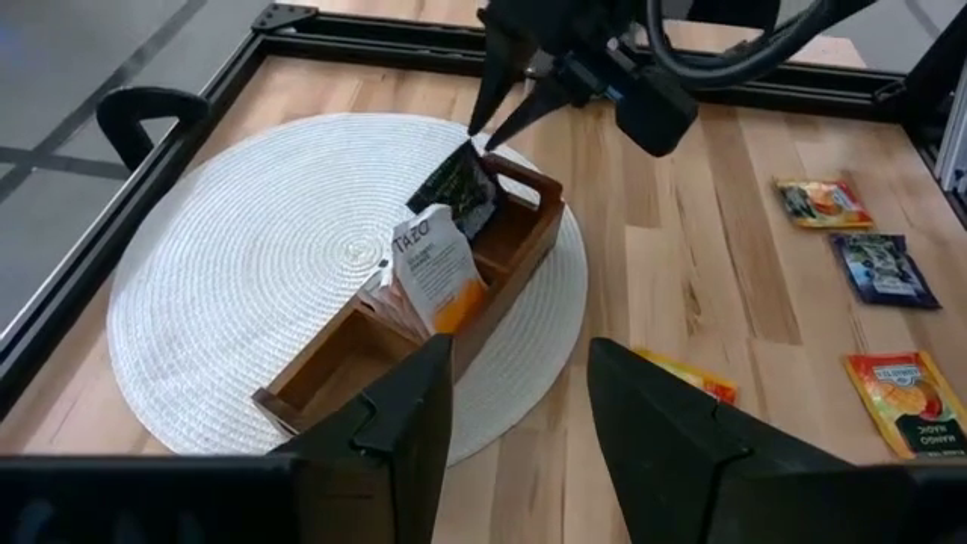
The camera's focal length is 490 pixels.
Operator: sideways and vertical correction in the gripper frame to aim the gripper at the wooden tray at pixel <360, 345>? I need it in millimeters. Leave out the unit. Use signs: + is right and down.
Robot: [-99, 107]
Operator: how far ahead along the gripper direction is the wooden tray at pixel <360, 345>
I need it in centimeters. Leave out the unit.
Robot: 20.8
